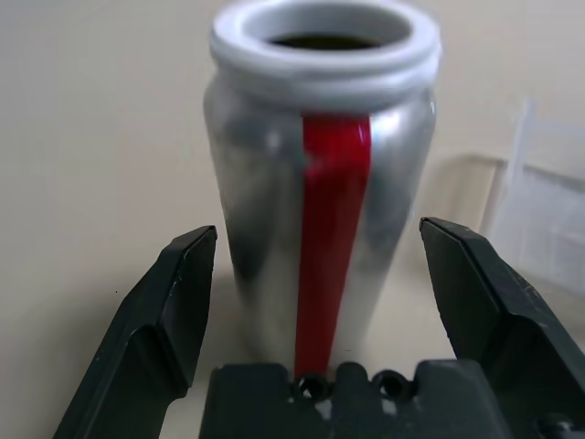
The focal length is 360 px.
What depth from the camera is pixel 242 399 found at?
0.06 m

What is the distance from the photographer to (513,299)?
81 millimetres

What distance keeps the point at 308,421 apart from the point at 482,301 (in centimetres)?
5.3

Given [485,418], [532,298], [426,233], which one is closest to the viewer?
[485,418]

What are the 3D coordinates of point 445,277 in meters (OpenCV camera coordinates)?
(0.044, 0.016, 0.105)

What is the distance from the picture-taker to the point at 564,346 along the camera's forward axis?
0.232 ft

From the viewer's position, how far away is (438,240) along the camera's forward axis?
0.361 ft

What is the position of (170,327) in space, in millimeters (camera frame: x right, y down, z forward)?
(-29, 25, 84)

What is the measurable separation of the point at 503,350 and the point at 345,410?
0.149 feet

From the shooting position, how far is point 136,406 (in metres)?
0.08

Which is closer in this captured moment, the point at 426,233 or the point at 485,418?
the point at 485,418

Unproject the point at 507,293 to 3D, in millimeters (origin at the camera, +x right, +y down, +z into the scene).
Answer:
(49, 17, 83)

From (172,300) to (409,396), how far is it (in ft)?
0.19

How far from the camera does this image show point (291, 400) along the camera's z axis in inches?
2.40

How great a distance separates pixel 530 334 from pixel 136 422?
0.09m

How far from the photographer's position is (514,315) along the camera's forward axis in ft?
0.25

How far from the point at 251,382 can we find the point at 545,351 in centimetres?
5.9

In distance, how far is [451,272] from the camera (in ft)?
0.34

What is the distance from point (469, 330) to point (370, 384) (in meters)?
0.04

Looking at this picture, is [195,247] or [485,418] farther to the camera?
[195,247]

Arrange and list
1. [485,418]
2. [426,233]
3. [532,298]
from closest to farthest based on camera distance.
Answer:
1. [485,418]
2. [532,298]
3. [426,233]

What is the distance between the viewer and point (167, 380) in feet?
0.29
